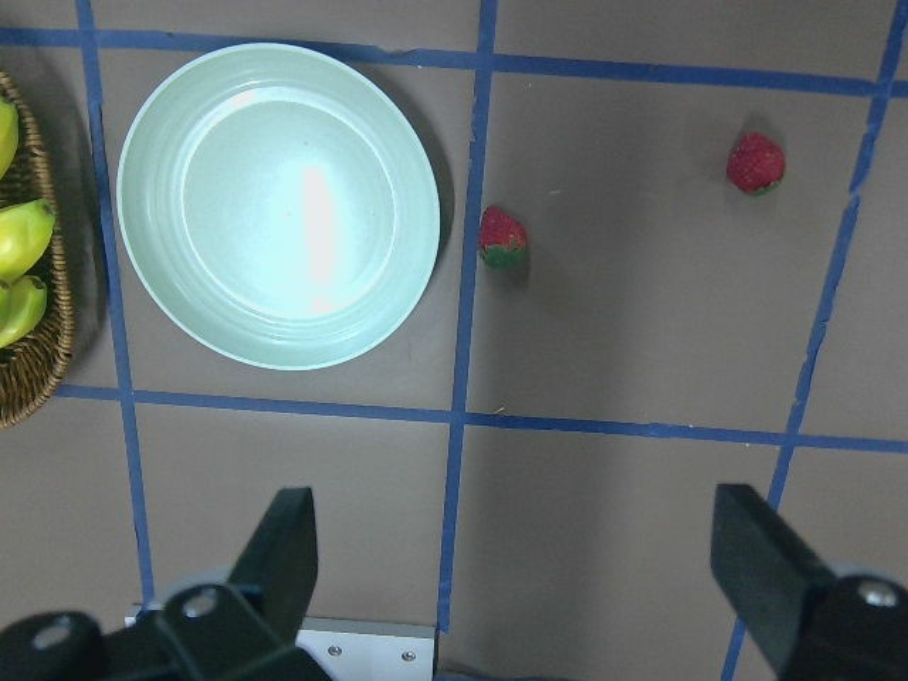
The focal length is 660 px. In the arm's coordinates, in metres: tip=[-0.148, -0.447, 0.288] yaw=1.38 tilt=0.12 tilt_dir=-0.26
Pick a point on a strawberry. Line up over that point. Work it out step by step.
Strawberry: pixel (755, 170)
Spot straight below the gripper: (496, 265)
Gap right in the image ≈ 0.149 m
Gap up in the image ≈ 0.054 m
Image right, in the arm's axes = (cos(yaw), sin(yaw)) = (cos(1.38), sin(1.38)) = (0.190, 0.982)
Image up, in the arm's axes = (-sin(yaw), cos(yaw)) = (-0.982, 0.190)
Move = gap right × image right + gap up × image up = 0.149 × (0.190, 0.982) + 0.054 × (-0.982, 0.190) = (-0.025, 0.157) m
New position = tip + move = (-0.148, -0.447) + (-0.025, 0.157) = (-0.173, -0.290) m
Distance to move = √((-0.025)² + 0.157²) = 0.159 m
Lined up to begin with (within 0.02 m)? 0.159 ≥ 0.02, so no
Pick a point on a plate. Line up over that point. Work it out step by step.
Plate: pixel (278, 195)
Spot straight below the gripper: (496, 265)
Gap right in the image ≈ -0.137 m
Gap up in the image ≈ 0.043 m
Image right, in the arm's axes = (cos(yaw), sin(yaw)) = (cos(1.38), sin(1.38)) = (0.190, 0.982)
Image up, in the arm's axes = (-sin(yaw), cos(yaw)) = (-0.982, 0.190)
Move = gap right × image right + gap up × image up = -0.137 × (0.190, 0.982) + 0.043 × (-0.982, 0.190) = (-0.068, -0.126) m
New position = tip + move = (-0.148, -0.447) + (-0.068, -0.126) = (-0.216, -0.573) m
Distance to move = √((-0.068)² + (-0.126)²) = 0.143 m
Lined up to begin with (within 0.02 m)? 0.143 ≥ 0.02, so no
